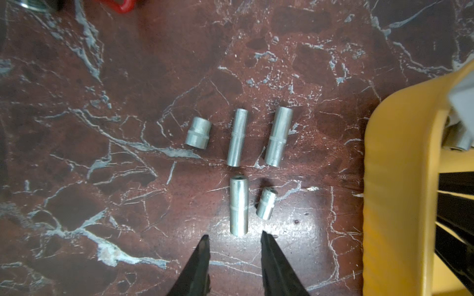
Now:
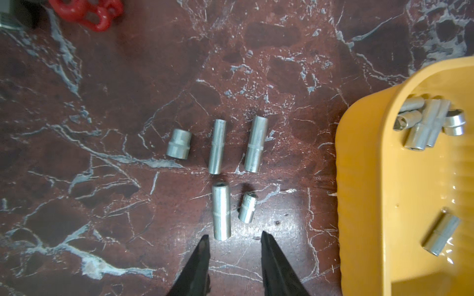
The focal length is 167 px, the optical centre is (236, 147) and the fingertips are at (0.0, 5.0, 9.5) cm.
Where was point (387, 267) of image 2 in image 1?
[428, 277]
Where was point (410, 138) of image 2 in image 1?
[450, 138]
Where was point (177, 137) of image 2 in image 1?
[197, 126]
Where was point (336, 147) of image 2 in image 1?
[365, 144]
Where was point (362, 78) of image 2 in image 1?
[398, 69]
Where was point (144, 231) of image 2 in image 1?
[159, 221]
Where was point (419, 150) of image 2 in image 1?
[461, 151]
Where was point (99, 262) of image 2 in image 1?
[114, 249]
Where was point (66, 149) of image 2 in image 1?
[86, 134]
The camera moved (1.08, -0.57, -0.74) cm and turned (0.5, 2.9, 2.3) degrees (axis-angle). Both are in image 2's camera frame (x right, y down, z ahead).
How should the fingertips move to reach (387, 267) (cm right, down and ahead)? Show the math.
Same point in image 1: (428, 277)
Lens distortion: small
With the camera's turn undone = (428, 277) rotated by (-0.5, -2.9, -2.3) degrees = (415, 265)
Disparity in x = 415 - 387 = 28 px
Pixels from centre = 415 - 236 = 179 px
Depth = (focal length * move right - pixels from centre * move ahead) / disparity = (167 * 1.08 - 179 * (-0.74)) / 28 = (180.36 - (-132.46)) / 28 = 312.82 / 28 = 11.2 cm
Right of the camera ~ 10.2 cm
Down from the camera ~ 7.6 cm
From the fingertips = (right, down, depth) - fingertips = (10.2, 7.6, 11.2) - (0.0, 5.0, 9.5) = (10.2, 2.6, 1.7) cm
Between the fingers? no
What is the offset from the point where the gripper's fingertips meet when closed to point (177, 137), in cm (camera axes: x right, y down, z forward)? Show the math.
Same point in image 1: (197, 126)
Lens distortion: small
With the camera's turn undone = (197, 126) rotated by (-0.5, -2.9, -2.3) degrees = (187, 129)
Disparity in x = 187 - 177 = 10 px
Pixels from centre = 187 - 236 = -49 px
Depth = (focal length * move right - pixels from centre * move ahead) / disparity = (167 * 1.08 - (-49) * (-0.74)) / 10 = (180.36 - 36.26) / 10 = 144.1 / 10 = 14.4 cm
Right of the camera = (x - centre x) * depth / focal length = (177 - 236) * 14.4 / 167 = -5.1 cm
Down from the camera = (y - centre y) * depth / focal length = (137 - 147) * 14.4 / 167 = -0.9 cm
From the fingertips = (right, down, depth) - fingertips = (-5.1, -0.9, 14.4) - (0.0, 5.0, 9.5) = (-5.1, -5.9, 4.9) cm
Between the fingers? no
